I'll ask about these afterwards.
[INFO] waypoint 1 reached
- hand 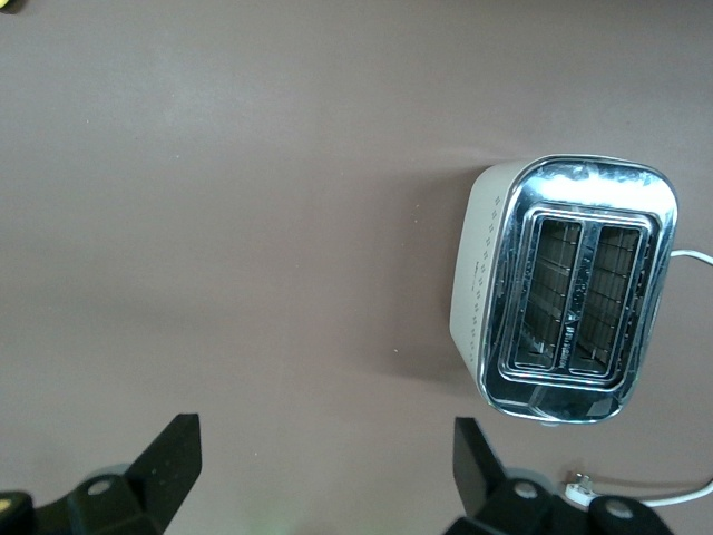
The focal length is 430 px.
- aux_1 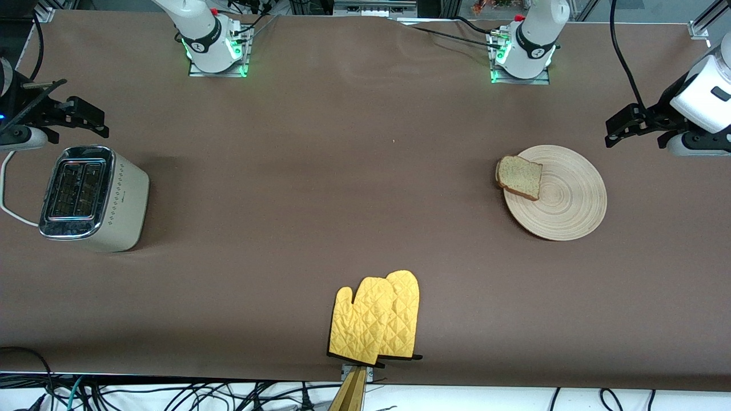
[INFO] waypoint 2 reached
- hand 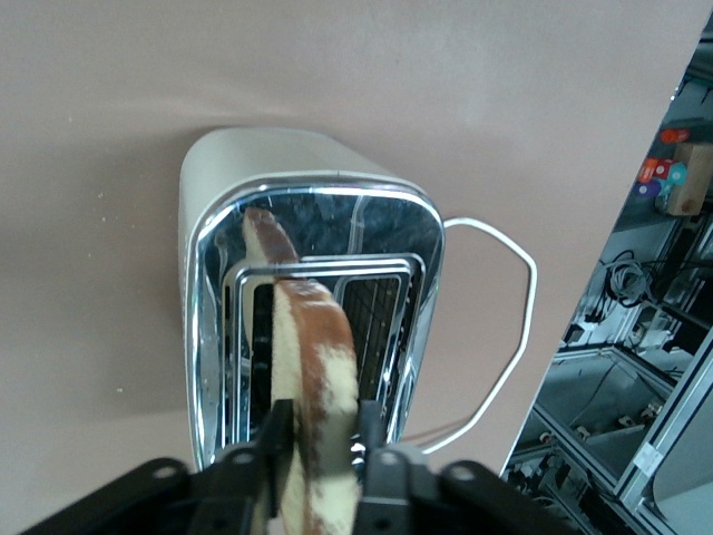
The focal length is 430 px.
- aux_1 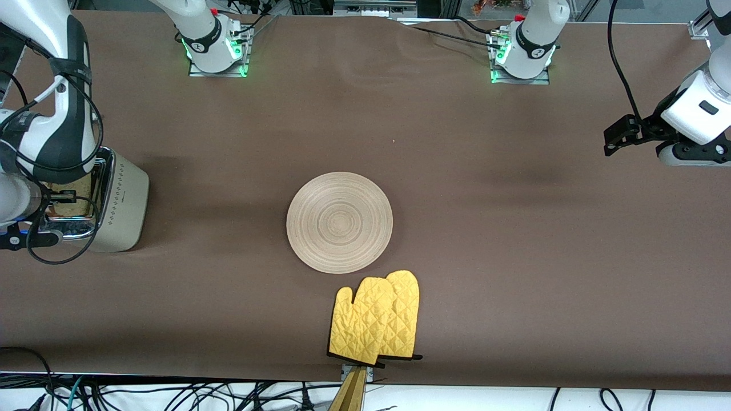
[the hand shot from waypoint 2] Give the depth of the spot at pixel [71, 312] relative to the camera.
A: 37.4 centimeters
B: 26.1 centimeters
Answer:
A: 37.4 centimeters
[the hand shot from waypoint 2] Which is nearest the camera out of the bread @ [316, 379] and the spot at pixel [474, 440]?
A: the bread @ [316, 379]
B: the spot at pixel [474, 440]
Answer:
A: the bread @ [316, 379]
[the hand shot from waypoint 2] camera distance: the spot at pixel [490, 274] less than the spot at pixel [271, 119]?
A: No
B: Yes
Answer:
A: No
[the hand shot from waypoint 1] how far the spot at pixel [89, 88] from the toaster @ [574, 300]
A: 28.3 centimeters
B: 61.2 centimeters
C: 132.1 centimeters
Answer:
B: 61.2 centimeters
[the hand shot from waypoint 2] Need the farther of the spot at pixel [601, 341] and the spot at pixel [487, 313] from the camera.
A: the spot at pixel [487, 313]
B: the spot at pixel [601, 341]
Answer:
B: the spot at pixel [601, 341]
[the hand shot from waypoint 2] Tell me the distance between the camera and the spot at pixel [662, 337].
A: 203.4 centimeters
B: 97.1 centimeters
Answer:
A: 203.4 centimeters
